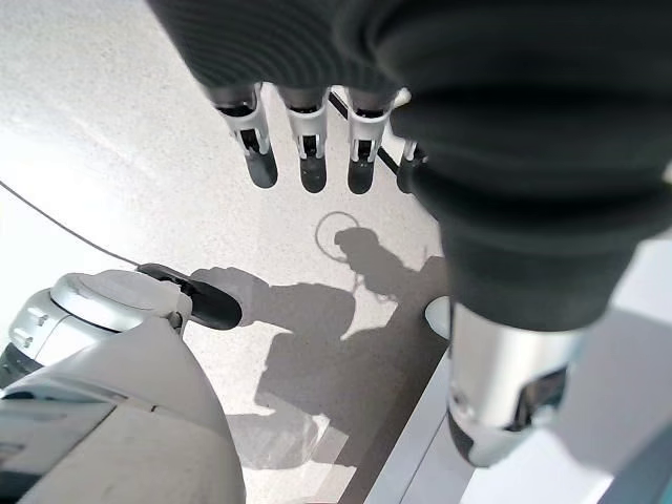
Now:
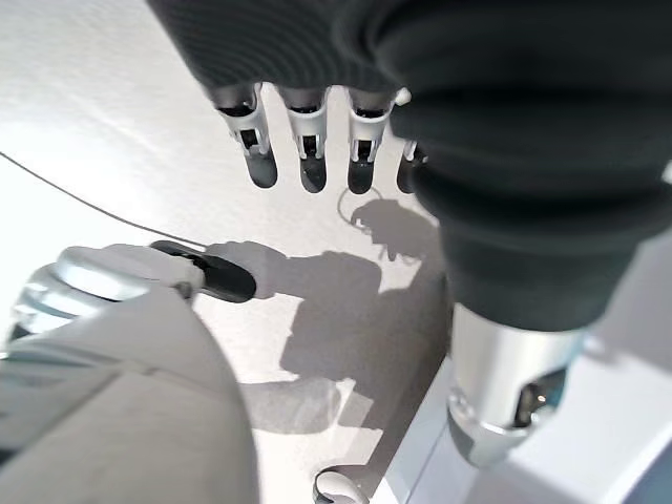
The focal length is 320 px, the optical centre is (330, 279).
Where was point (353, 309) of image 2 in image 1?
[334, 341]
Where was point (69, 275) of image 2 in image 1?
[69, 303]
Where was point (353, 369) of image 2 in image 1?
[330, 402]
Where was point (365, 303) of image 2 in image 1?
[346, 336]
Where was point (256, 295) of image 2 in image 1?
[241, 323]
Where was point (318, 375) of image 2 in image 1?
[295, 407]
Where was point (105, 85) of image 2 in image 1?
[109, 113]
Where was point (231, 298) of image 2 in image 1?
[215, 325]
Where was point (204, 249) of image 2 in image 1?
[190, 274]
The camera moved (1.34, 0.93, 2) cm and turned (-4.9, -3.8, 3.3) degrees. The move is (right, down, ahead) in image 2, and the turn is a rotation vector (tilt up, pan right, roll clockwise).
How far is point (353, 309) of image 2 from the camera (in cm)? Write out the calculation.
Match in image 1: (334, 341)
Lens distortion: small
With the camera's turn undone = (334, 341) rotated by (4.9, 3.8, -3.3) degrees = (358, 312)
Parallax in x = 358 - 353 = 5 px, too small to triangulate
Estimated depth ≈ 75.5 cm
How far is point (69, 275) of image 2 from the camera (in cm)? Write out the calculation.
Match in image 1: (69, 303)
Lens distortion: small
With the camera's turn undone = (69, 303) rotated by (4.9, 3.8, -3.3) degrees = (105, 289)
Parallax in x = 105 - 69 = 36 px
Pixels from centre = 105 - 330 = -225 px
Depth = (focal length * move right - pixels from centre * move ahead) / parallax = (320 * 1.34 - (-225) * 2) / 36 = (428.8 - (-450)) / 36 = 878.8 / 36 = 24.4 cm
